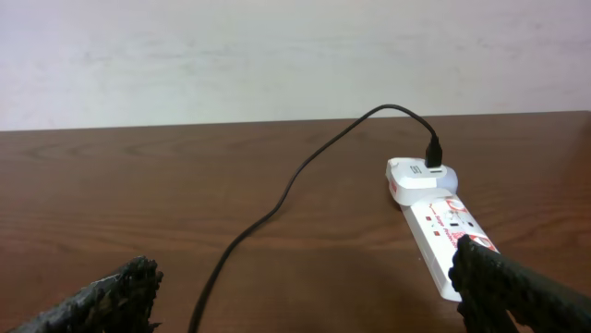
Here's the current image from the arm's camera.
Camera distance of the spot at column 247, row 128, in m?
From the lens, the spot at column 247, row 128 is about 0.606m away.
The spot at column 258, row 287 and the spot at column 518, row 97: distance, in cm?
From the spot at column 258, row 287 to the spot at column 518, row 97 it is 61.8cm.
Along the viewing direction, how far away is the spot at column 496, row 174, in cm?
In camera coordinates, the spot at column 496, row 174 has a depth of 42.3cm.
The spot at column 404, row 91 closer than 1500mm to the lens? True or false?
true
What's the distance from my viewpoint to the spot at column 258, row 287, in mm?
The camera is separated from the spot at column 258, row 287 by 285mm.
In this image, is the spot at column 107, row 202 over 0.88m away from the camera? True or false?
false
